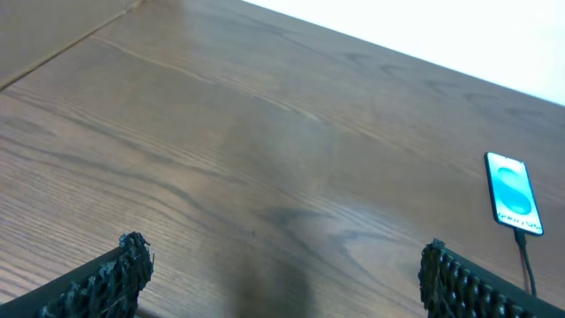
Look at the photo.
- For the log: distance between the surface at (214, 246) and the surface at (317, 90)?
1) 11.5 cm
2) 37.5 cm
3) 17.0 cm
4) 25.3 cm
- 2) 37.5 cm
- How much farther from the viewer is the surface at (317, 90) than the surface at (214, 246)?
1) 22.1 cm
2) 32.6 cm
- 1) 22.1 cm
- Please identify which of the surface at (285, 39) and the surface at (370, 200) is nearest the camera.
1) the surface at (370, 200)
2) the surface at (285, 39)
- 1) the surface at (370, 200)
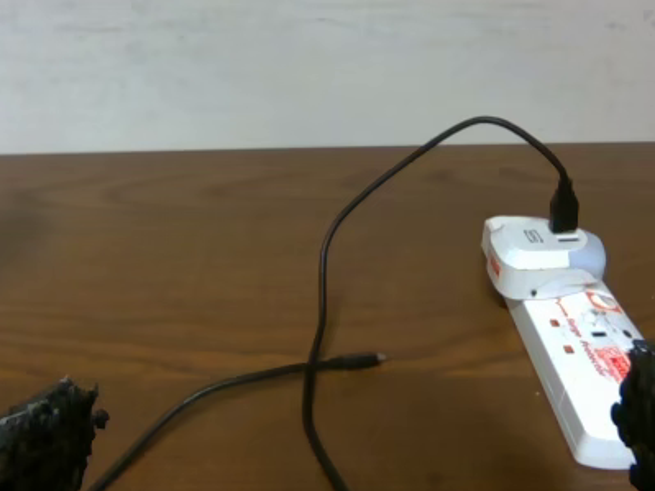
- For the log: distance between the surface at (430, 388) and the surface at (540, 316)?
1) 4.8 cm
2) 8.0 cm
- 2) 8.0 cm
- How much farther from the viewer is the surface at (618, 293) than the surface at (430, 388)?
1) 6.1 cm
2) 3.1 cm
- 1) 6.1 cm
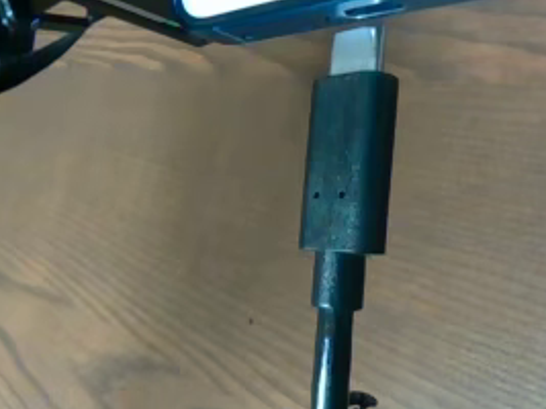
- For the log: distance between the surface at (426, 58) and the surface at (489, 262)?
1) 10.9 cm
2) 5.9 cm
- 1) 10.9 cm
